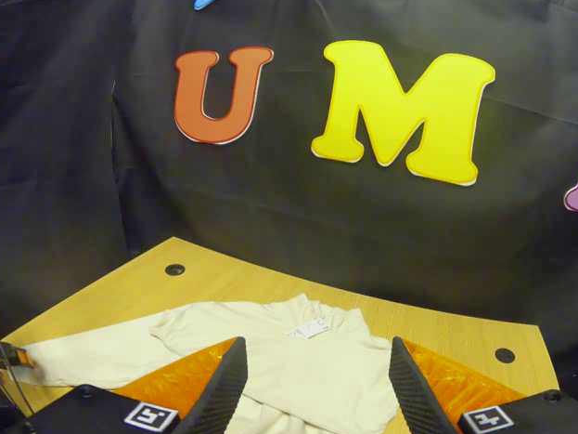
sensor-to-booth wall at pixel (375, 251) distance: 678mm
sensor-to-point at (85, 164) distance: 767mm
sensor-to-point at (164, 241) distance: 968mm
